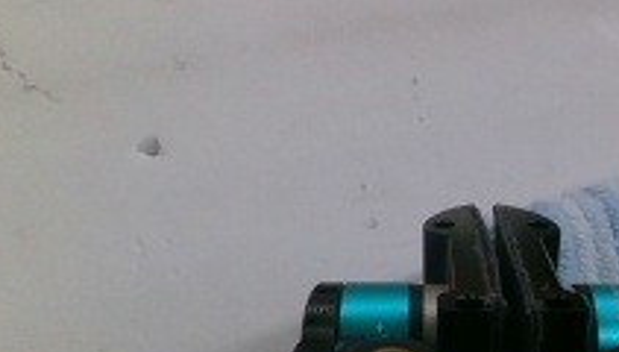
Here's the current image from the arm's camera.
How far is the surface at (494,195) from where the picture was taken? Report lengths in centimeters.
17.6 cm.
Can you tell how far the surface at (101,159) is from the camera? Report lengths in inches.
6.5 in.
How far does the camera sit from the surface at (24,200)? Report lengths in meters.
0.153 m.
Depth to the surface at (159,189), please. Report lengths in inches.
6.3 in.
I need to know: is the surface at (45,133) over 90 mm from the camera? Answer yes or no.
Yes.
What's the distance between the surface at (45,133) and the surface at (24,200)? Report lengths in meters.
0.022 m.
